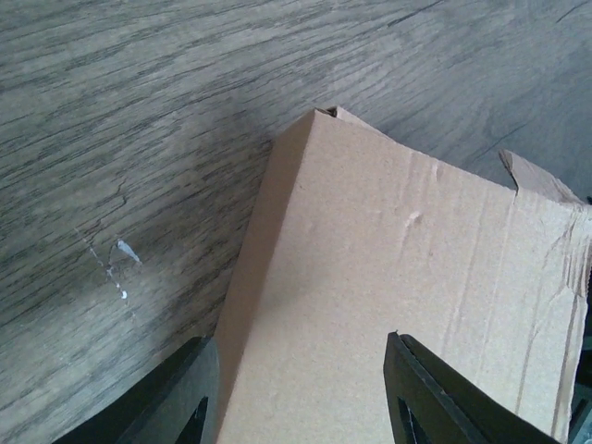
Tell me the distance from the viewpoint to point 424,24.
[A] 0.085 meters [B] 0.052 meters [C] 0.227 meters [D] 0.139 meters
[C]
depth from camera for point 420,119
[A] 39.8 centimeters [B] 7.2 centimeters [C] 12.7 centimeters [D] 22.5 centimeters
[D]
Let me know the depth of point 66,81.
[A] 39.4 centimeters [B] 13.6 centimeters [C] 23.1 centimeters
[B]
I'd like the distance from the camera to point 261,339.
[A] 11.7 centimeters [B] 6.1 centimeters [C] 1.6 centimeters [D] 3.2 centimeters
[A]
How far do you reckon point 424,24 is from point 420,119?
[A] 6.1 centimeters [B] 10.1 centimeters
[A]
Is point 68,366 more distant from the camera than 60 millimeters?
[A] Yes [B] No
[A]
